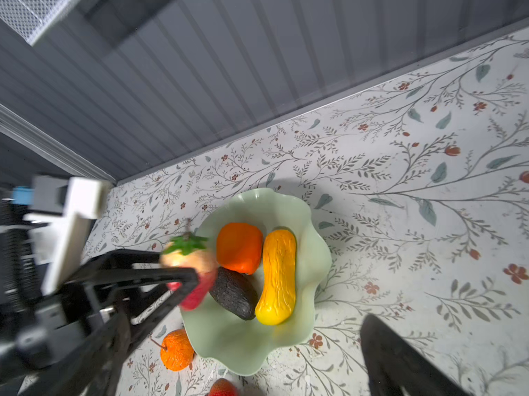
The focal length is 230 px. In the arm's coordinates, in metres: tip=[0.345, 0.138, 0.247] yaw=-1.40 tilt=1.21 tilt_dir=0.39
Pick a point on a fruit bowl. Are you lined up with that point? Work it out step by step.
Fruit bowl: at (241, 348)
Spot straight below the gripper: (352, 368)
Gap right in the picture ~ -0.115 m
Gap up in the picture ~ 0.022 m
Picture right, in the arm's axes = (cos(yaw), sin(yaw)) = (cos(-1.40), sin(-1.40)) = (0.170, -0.985)
Picture up, in the arm's axes = (-sin(yaw), cos(yaw)) = (0.985, 0.170)
Move = gap right * picture right + gap up * picture up = -0.115 * (0.170, -0.985) + 0.022 * (0.985, 0.170) = (0.002, 0.117) m
New position = tip + move = (0.345, 0.138) + (0.002, 0.117) = (0.347, 0.255) m
Distance to move = sqrt(0.002**2 + 0.117**2) = 0.117 m
Lined up (within 0.02 m)? 0.117 >= 0.02, so no
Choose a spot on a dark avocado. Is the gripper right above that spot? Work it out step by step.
Dark avocado: at (234, 294)
Spot straight below the gripper: (352, 368)
Gap right in the picture ~ -0.123 m
Gap up in the picture ~ 0.081 m
Picture right, in the arm's axes = (cos(yaw), sin(yaw)) = (cos(-1.40), sin(-1.40)) = (0.170, -0.985)
Picture up, in the arm's axes = (-sin(yaw), cos(yaw)) = (0.985, 0.170)
Move = gap right * picture right + gap up * picture up = -0.123 * (0.170, -0.985) + 0.081 * (0.985, 0.170) = (0.059, 0.135) m
New position = tip + move = (0.345, 0.138) + (0.059, 0.135) = (0.404, 0.273) m
Distance to move = sqrt(0.059**2 + 0.135**2) = 0.147 m
Lined up (within 0.02 m)? 0.147 >= 0.02, so no
